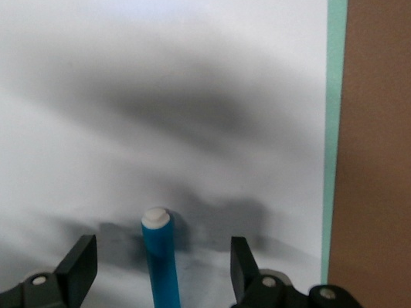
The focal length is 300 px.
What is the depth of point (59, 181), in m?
0.165
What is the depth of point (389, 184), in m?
0.161
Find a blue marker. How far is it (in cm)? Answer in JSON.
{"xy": [161, 274], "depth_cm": 16.4}
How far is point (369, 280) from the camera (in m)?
0.177
